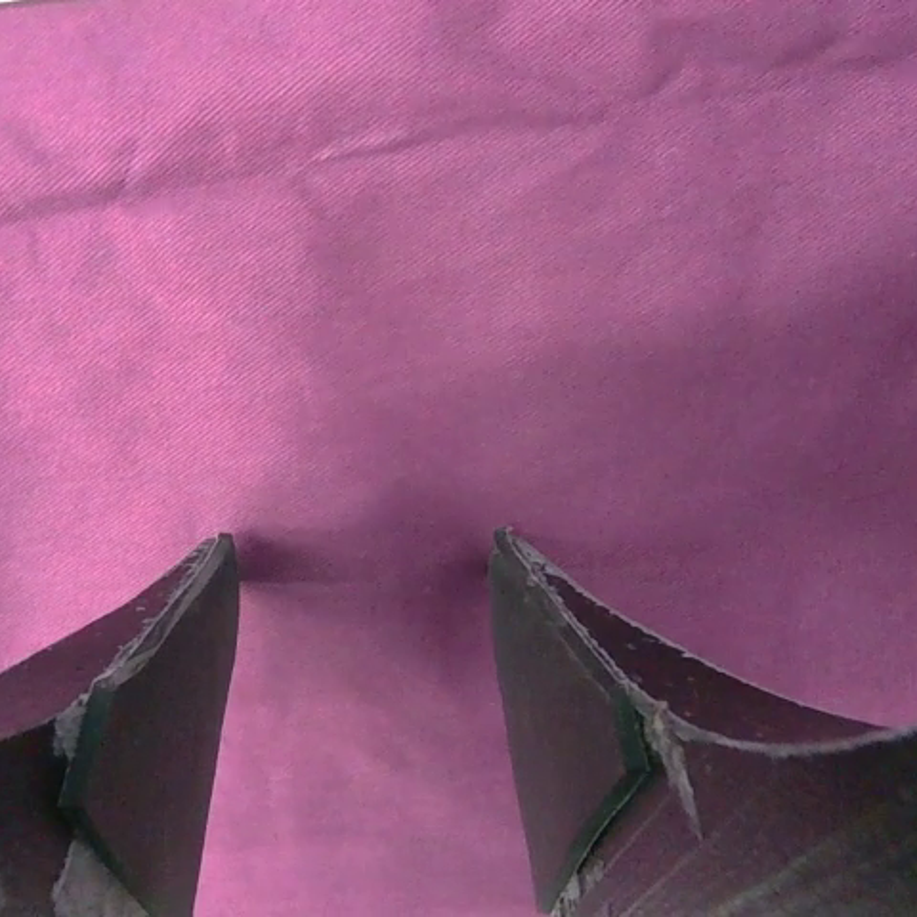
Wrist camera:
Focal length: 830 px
From fingertips to the cloth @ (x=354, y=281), what's the distance?
4.8 cm
